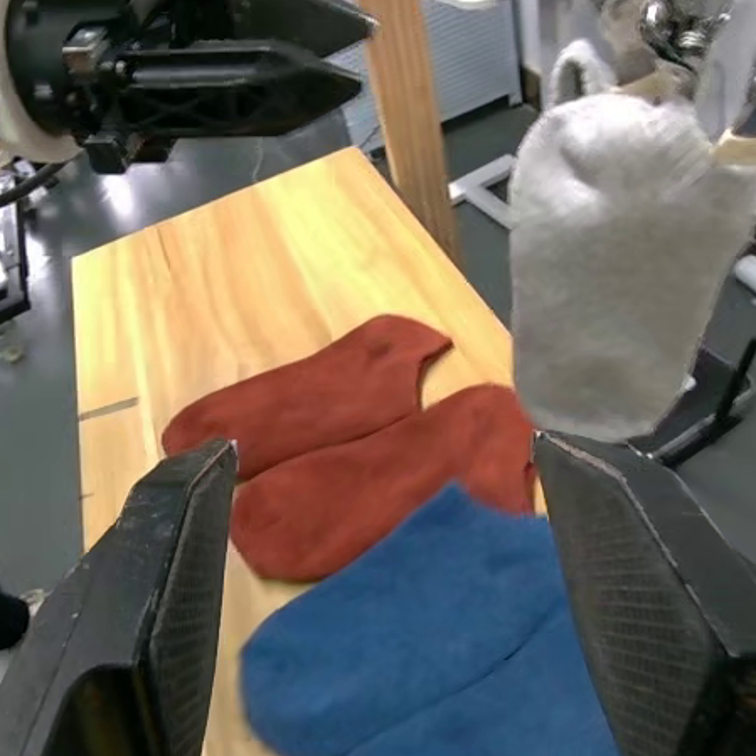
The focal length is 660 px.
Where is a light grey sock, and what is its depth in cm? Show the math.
Location: (632, 226)
Edges: (512, 213), (715, 303)
Span in pixels = √((715 - 512)² + (303 - 213)²) = 222 px
Actual span ≈ 8.8 cm
Distance = focal length × actual span / span in pixels = 660 × 8.8 / 222 = 26.2 cm
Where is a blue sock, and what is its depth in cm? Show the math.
Location: (453, 591)
Edges: (354, 563), (448, 692)
Span in pixels = √((448 - 354)² + (692 - 563)²) = 160 px
Actual span ≈ 7.4 cm
Distance = focal length × actual span / span in pixels = 660 × 7.4 / 160 = 30.5 cm
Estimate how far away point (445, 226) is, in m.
0.608
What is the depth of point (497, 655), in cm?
27.8
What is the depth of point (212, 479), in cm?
8.7
